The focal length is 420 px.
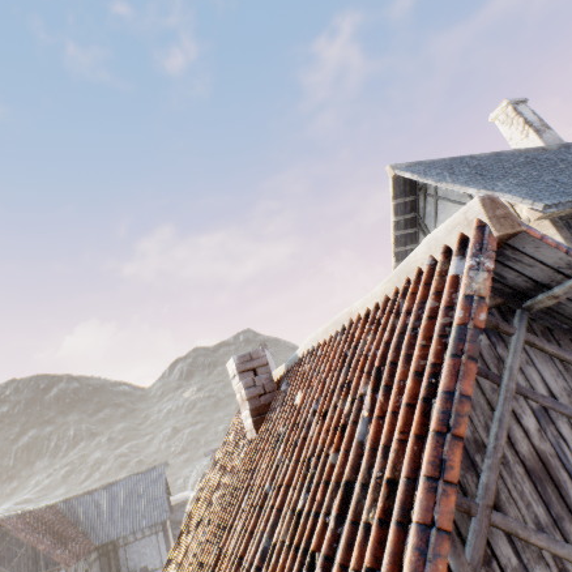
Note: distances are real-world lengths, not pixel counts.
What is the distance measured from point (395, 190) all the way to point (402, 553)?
9719mm

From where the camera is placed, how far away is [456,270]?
3018 millimetres

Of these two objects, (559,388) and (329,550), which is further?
(559,388)

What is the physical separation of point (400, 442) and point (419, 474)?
271mm

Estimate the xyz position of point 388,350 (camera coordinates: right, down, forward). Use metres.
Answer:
(0.79, 0.48, 3.50)

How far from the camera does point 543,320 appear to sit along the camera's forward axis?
366 centimetres

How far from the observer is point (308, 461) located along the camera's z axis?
382 cm

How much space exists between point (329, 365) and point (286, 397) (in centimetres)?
133

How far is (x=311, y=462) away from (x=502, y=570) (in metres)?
1.47

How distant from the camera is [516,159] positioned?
11.6 metres

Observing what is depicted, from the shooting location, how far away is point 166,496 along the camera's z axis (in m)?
28.4

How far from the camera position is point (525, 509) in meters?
2.97

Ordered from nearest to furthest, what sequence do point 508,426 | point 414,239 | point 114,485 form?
point 508,426 → point 414,239 → point 114,485

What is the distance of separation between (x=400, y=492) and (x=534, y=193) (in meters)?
7.82

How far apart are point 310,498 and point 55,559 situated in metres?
24.1

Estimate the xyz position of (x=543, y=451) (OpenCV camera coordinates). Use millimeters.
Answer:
(1720, 1084, 3195)

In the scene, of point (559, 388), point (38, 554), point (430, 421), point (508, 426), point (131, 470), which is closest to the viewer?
point (430, 421)

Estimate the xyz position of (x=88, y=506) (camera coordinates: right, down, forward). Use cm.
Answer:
(-1309, 1416, 2817)

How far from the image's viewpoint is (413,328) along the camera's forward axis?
3208 mm

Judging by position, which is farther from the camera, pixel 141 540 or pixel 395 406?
pixel 141 540

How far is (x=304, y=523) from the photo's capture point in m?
3.27

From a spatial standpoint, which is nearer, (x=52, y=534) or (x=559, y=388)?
(x=559, y=388)

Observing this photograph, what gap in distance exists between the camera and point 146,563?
27.0m
